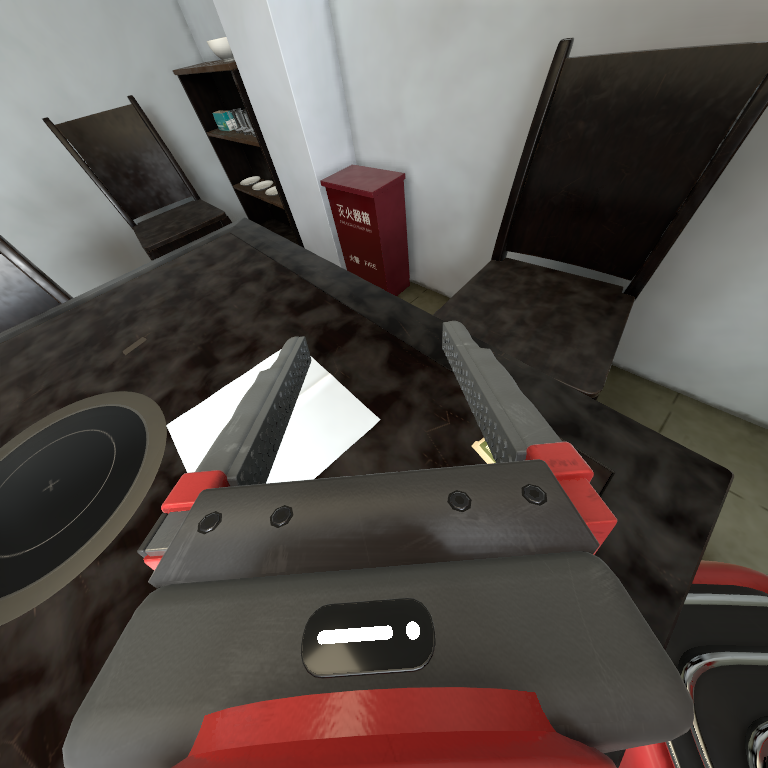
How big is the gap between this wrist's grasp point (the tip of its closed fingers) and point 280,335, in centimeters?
26.3

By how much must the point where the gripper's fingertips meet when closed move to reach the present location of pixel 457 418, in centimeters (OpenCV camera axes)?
(7.9, 6.0, 10.9)

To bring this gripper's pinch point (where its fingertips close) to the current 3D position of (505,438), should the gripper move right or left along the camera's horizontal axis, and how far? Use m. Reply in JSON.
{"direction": "right", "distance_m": 0.043}

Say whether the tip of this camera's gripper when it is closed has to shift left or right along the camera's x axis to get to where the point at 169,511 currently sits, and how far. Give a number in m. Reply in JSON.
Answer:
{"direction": "left", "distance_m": 0.049}

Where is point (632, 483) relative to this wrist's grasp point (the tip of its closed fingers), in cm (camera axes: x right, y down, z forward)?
(20.6, 10.6, 5.5)

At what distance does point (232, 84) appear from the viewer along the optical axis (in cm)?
158.8

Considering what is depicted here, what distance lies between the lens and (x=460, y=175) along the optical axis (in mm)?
1078

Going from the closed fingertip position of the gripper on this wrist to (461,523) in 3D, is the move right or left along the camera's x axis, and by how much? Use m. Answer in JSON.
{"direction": "right", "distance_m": 0.020}

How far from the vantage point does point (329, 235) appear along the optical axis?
1.523 m

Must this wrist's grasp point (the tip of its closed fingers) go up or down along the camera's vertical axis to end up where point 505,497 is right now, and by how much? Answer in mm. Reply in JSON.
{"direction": "down", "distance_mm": 49}

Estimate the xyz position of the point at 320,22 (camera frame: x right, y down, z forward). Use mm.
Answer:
(-235, -1336, 1013)

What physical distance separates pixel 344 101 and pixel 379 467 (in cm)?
163.0

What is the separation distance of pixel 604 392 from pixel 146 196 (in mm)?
2552

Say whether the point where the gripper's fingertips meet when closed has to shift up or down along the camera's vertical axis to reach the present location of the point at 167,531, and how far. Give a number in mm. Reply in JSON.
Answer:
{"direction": "down", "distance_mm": 61}

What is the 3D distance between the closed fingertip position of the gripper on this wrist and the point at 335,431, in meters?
0.147

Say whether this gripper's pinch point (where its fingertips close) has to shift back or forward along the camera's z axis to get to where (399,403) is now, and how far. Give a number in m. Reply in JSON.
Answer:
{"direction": "forward", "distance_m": 0.128}

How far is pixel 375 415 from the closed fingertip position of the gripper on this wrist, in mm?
135

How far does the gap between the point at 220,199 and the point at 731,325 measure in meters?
2.879

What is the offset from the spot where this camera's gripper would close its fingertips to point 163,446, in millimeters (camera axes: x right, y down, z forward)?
(-237, 94, 135)

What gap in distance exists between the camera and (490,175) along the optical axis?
100.6 cm
